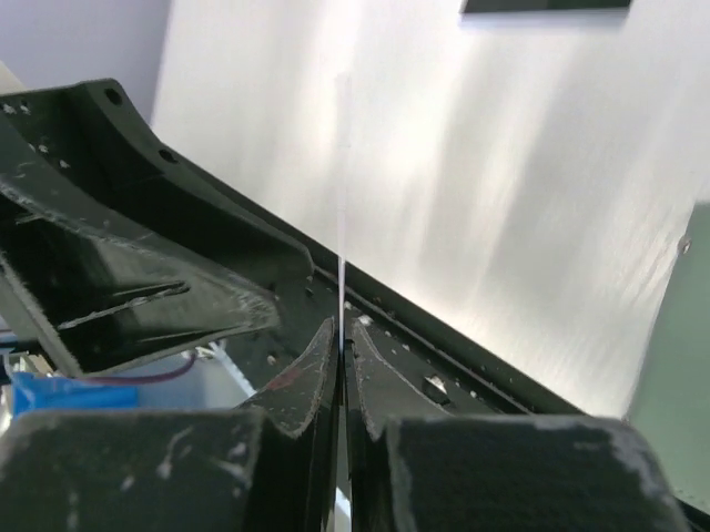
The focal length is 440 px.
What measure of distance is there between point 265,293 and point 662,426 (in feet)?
0.498

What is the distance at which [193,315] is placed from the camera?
0.509 feet

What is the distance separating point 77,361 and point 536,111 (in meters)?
0.221

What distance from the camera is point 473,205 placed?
227 mm

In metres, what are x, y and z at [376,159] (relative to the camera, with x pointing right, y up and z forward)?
(0.014, 0.071, 0.277)

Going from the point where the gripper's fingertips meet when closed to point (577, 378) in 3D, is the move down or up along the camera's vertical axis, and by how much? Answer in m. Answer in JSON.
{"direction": "down", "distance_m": 0.028}

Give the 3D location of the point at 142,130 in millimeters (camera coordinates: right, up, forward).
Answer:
(-92, 60, 187)

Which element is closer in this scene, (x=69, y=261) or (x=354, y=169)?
(x=69, y=261)

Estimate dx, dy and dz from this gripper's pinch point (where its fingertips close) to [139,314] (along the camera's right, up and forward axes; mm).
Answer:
(-75, 4, 9)

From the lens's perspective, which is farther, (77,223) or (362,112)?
(362,112)

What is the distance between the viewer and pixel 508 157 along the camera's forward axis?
8.40 inches

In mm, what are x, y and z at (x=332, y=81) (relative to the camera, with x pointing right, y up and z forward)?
(-16, 134, 308)

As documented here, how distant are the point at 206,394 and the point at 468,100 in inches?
14.01

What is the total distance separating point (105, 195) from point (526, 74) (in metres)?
0.200

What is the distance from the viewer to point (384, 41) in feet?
0.895

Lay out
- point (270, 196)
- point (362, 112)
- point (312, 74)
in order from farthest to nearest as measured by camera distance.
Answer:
1. point (270, 196)
2. point (312, 74)
3. point (362, 112)

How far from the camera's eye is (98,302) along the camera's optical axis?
0.155 meters

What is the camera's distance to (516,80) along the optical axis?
0.211m

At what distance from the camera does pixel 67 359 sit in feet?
0.507

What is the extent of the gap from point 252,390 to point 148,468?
0.353 metres

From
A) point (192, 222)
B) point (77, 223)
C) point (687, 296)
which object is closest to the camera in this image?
point (77, 223)

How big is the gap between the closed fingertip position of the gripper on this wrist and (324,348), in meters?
0.036

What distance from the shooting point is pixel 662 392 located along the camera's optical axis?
0.521 feet

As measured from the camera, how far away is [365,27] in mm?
285

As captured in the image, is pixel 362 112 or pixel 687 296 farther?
pixel 362 112

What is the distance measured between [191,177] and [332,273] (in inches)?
5.41

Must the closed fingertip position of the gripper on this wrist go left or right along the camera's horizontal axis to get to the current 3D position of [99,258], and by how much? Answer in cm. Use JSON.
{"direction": "left", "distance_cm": 8.4}
